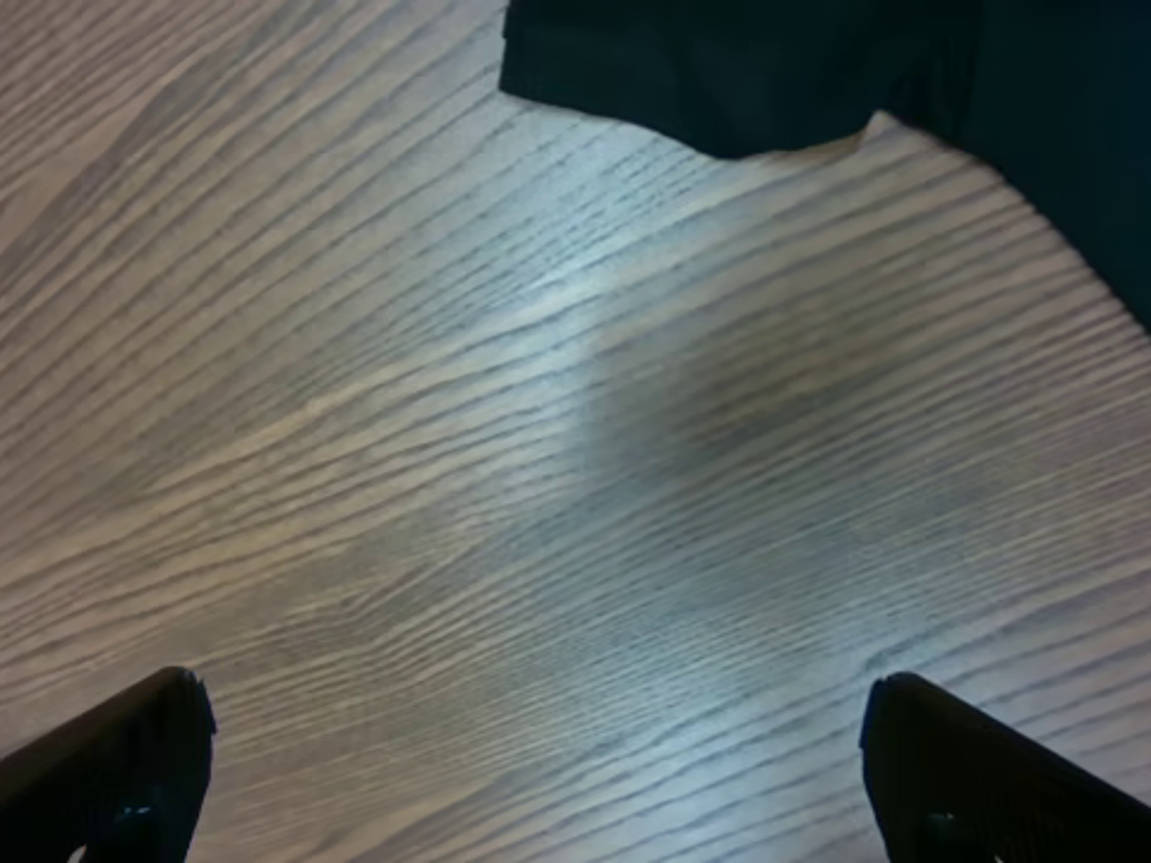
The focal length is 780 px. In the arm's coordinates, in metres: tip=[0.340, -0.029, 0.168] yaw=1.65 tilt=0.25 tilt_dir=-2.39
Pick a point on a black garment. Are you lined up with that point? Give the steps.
Black garment: at (1130, 99)
Where the gripper would land: (618, 410)
Gap right in the image ≈ 0.140 m
Gap up in the image ≈ 0.096 m
Image right, in the arm's axes = (cos(yaw), sin(yaw)) = (cos(1.65), sin(1.65)) = (-0.079, 0.997)
Image up, in the arm's axes = (-sin(yaw), cos(yaw)) = (-0.997, -0.079)
Move = gap right × image right + gap up × image up = 0.140 × (-0.079, 0.997) + 0.096 × (-0.997, -0.079) = (-0.107, 0.132) m
Target = tip + move = (0.340, -0.029) + (-0.107, 0.132) = (0.233, 0.103) m
Length of the move = √((-0.107)² + 0.132²) = 0.170 m
Lined up (within 0.02 m)? 0.170 ≥ 0.02, so no
